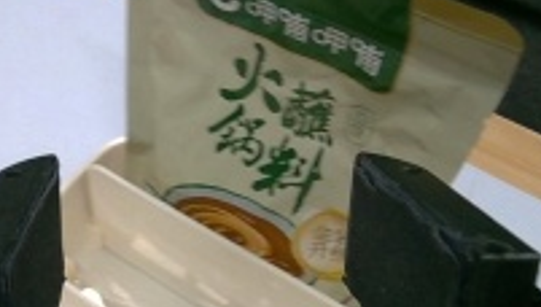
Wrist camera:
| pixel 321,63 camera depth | 19.3 cm. |
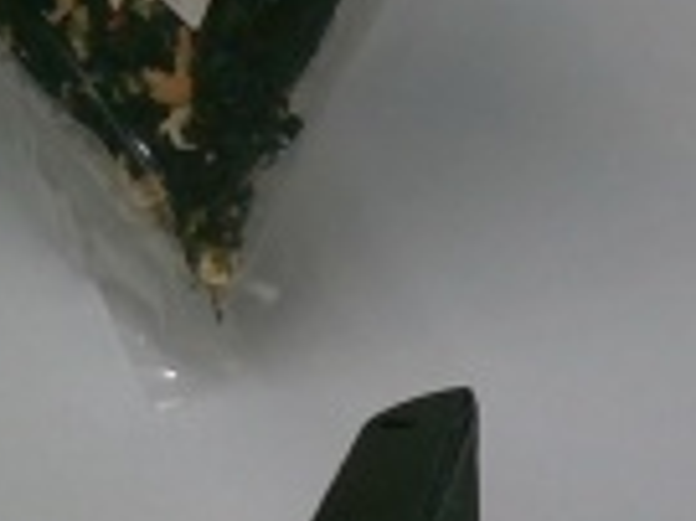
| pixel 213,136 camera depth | 28.9 cm. |
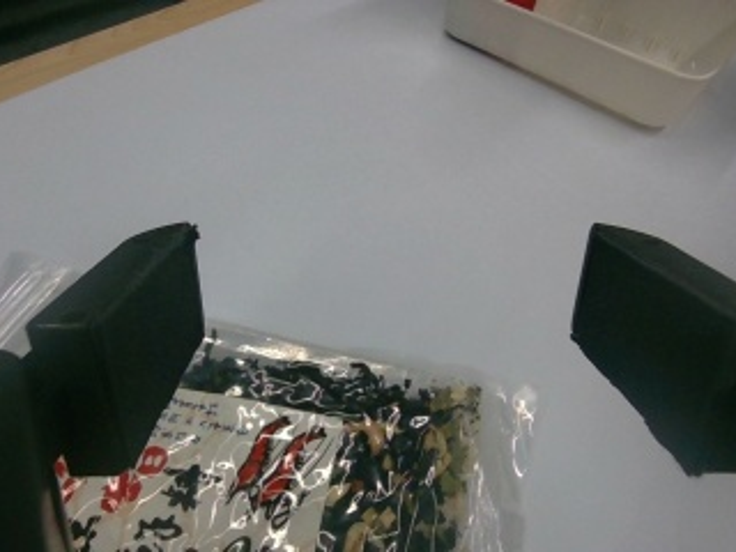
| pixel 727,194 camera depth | 36.4 cm. |
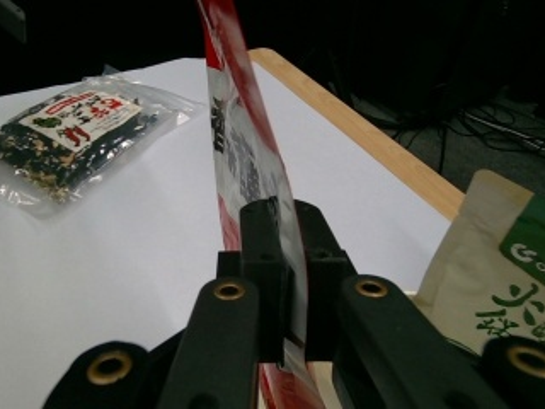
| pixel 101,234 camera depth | 36.6 cm. |
